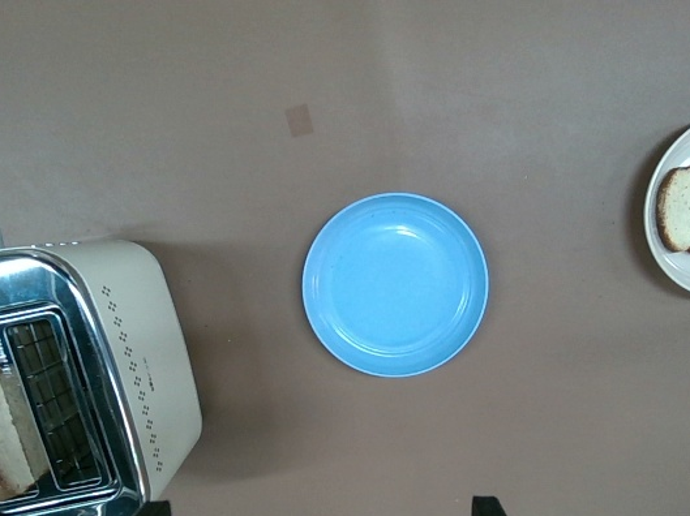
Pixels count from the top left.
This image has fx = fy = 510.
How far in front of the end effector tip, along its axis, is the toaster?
22.1 centimeters

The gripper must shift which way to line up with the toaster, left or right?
left

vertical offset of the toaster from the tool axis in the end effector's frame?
4.2 centimeters up

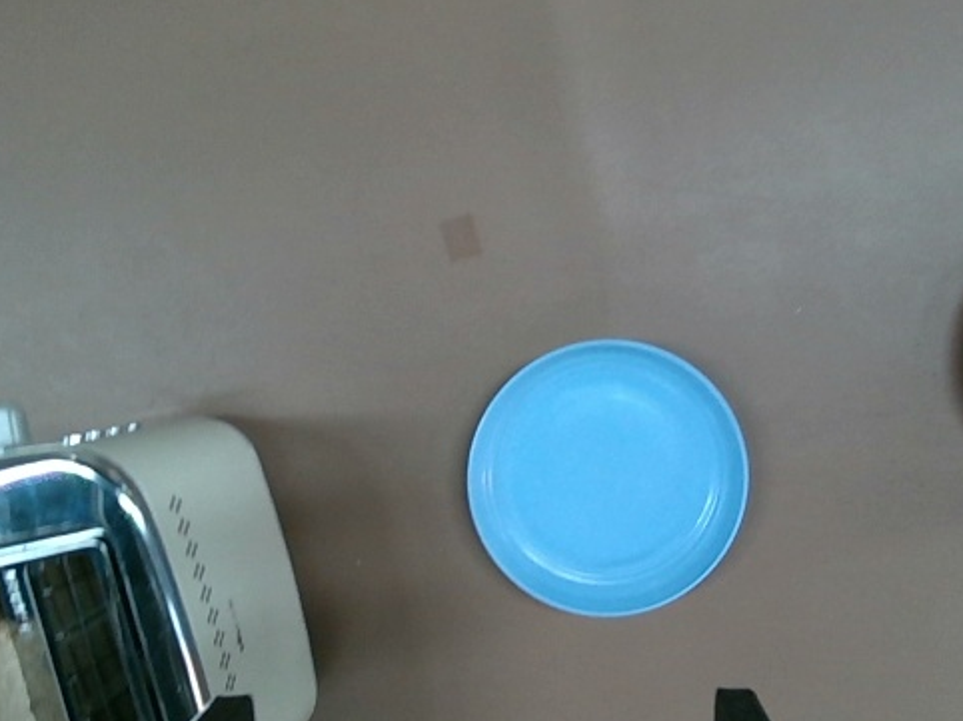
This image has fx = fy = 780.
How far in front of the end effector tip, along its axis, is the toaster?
22.6 centimeters

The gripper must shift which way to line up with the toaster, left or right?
left

